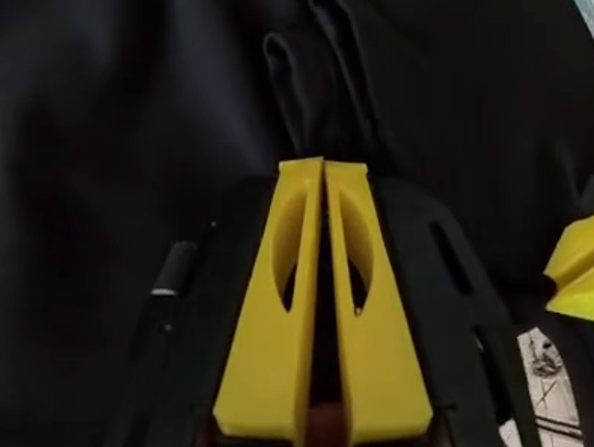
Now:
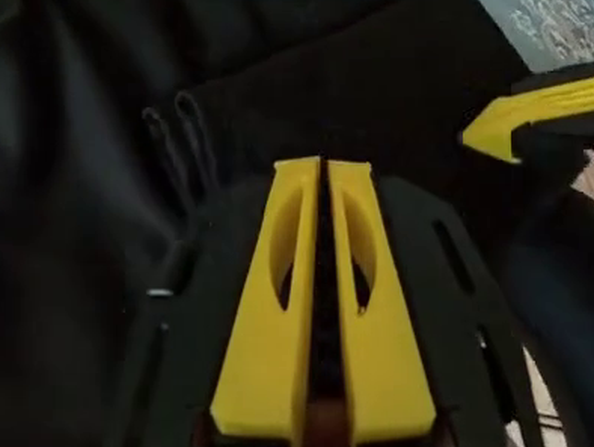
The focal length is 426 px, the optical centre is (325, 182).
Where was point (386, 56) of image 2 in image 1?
[490, 31]
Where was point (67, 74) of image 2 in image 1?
out of view
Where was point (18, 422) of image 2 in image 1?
[72, 403]
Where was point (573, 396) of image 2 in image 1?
out of view
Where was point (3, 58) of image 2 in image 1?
out of view
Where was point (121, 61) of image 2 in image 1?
out of view
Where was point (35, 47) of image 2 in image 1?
out of view
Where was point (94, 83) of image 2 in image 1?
out of view
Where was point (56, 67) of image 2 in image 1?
out of view
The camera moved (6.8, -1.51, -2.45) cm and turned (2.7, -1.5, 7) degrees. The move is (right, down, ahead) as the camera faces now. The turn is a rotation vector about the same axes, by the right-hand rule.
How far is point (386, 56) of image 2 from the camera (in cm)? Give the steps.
Same point in image 1: (490, 31)
Lens distortion: too large to triangulate
Depth by eye ≈ 31.2 cm
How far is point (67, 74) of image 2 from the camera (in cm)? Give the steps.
Same point in image 1: out of view, so can't triangulate
Depth by eye ≈ 20.4 cm
